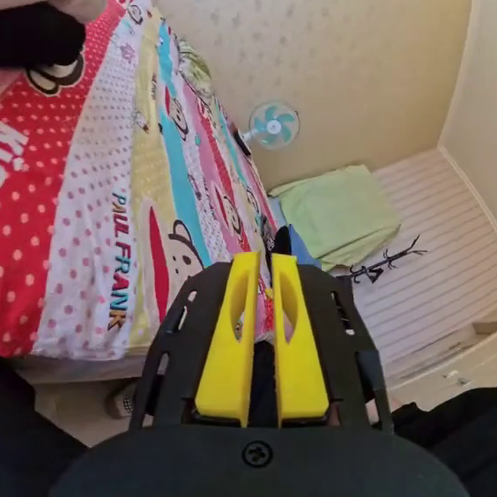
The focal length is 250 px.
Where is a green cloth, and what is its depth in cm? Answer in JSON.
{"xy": [343, 218], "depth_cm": 252.5}
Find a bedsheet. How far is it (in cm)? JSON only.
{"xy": [61, 212], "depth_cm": 20.2}
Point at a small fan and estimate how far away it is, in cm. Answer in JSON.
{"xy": [272, 124], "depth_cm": 167.3}
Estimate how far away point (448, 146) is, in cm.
267.2
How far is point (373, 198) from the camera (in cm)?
253.0
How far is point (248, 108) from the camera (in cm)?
174.4
